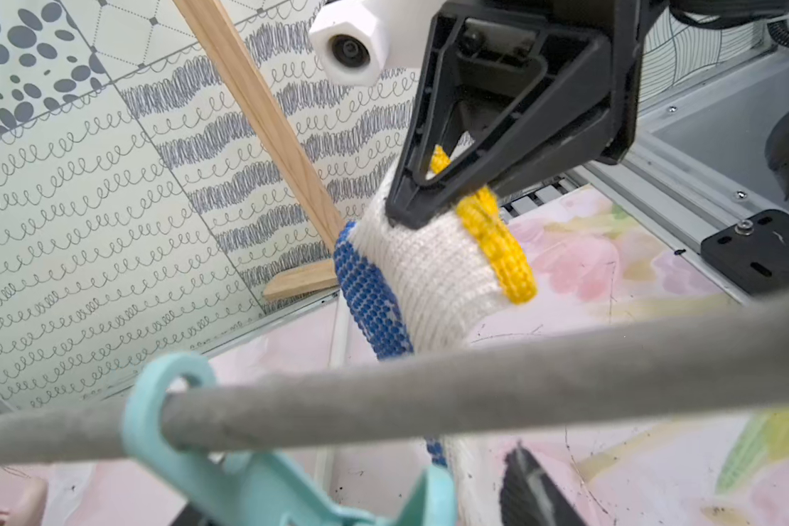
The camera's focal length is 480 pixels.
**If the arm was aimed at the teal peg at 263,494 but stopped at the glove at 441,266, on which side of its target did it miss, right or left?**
right

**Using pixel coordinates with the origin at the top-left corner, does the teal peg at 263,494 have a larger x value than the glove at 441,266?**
no

